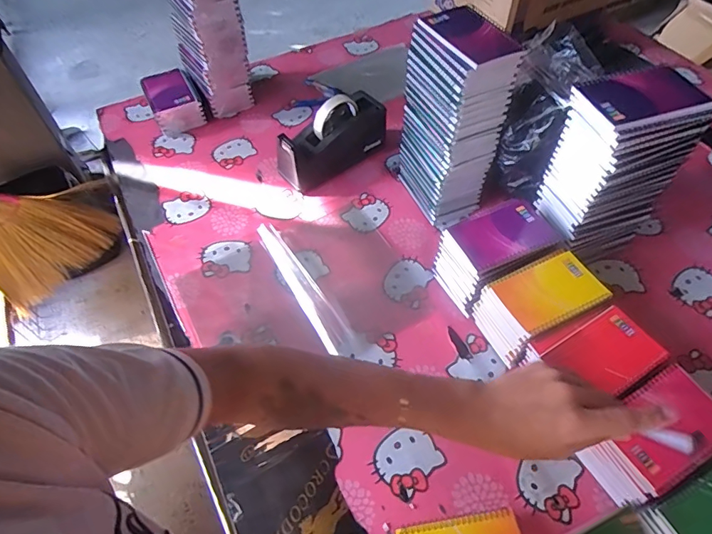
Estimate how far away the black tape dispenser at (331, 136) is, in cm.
81.7
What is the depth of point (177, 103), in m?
0.92
